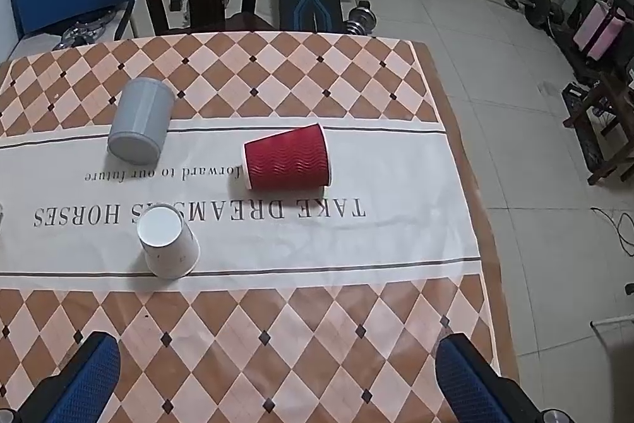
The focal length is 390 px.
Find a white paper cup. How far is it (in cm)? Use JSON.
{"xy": [168, 241], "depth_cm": 40.9}
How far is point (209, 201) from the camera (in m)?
0.526
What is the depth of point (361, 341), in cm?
46.3
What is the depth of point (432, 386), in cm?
44.2
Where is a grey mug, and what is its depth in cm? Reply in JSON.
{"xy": [140, 119], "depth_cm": 48.4}
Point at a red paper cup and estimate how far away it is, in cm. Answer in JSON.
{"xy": [287, 165], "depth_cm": 48.5}
